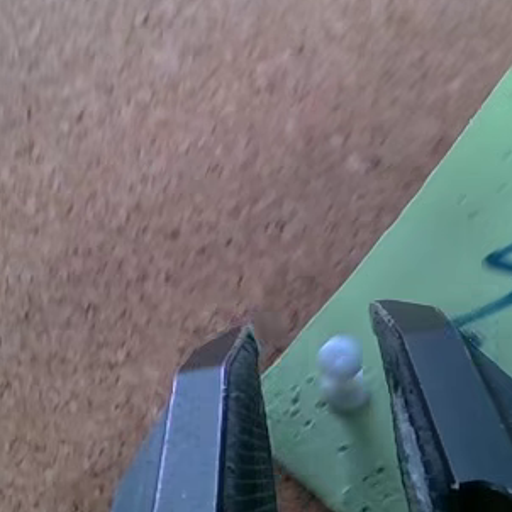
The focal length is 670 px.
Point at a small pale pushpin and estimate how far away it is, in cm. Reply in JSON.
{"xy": [343, 387], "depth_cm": 11.7}
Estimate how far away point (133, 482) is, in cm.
7.2
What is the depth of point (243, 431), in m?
0.08
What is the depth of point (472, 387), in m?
0.08
